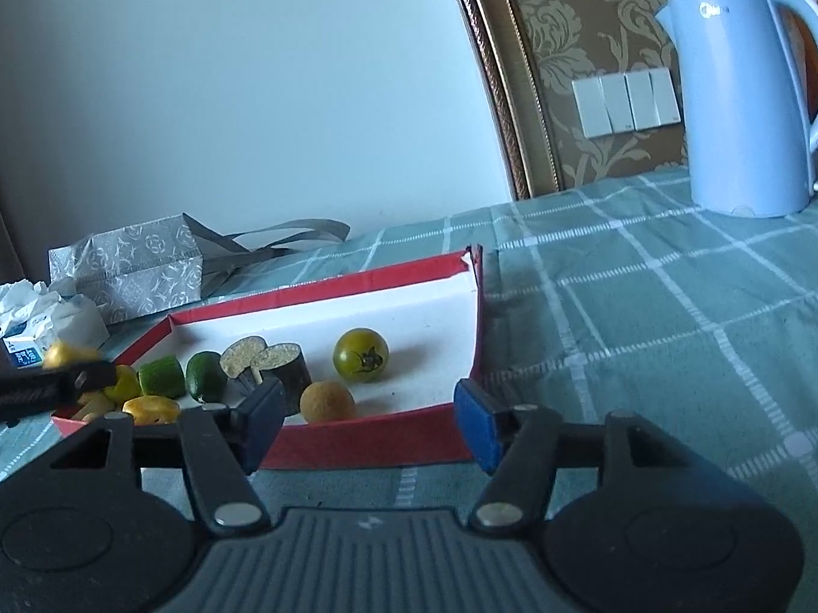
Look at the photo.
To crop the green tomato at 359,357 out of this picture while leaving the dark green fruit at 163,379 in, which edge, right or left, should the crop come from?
right
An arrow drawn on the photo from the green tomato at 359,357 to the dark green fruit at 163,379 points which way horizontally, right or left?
left
